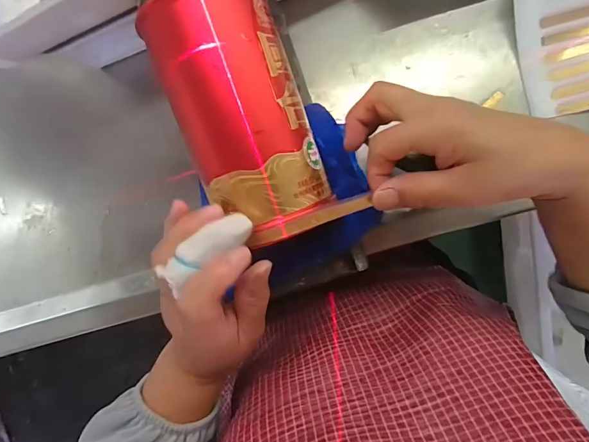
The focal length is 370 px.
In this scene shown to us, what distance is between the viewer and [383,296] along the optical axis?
341 millimetres

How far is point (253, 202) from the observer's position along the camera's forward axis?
0.242 m

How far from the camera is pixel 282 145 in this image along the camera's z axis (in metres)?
0.238

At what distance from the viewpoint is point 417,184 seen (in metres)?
0.223

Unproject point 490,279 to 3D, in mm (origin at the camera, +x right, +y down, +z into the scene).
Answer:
(502, 149, 919)

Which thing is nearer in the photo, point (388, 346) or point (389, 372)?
point (389, 372)

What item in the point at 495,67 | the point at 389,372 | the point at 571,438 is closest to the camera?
the point at 571,438

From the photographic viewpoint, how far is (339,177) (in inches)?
11.53

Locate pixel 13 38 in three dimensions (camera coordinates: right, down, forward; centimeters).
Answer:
(-20.2, -13.2, 27.7)

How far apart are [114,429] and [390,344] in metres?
0.220

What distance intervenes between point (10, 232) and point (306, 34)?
0.367 meters

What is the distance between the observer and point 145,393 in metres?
0.295

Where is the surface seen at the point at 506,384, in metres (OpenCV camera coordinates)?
(0.129, 0.098, 0.217)

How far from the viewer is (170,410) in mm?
283

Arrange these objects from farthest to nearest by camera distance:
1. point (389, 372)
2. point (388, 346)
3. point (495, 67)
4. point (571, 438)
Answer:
1. point (495, 67)
2. point (388, 346)
3. point (389, 372)
4. point (571, 438)

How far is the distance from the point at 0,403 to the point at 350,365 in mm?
1271

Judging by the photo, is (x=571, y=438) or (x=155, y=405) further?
(x=155, y=405)

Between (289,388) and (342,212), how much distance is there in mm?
135

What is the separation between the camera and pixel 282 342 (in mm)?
336

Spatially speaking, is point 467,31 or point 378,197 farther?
point 467,31

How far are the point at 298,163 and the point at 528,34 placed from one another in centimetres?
24.5

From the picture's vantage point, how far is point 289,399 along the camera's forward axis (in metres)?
0.259

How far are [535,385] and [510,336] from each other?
42mm
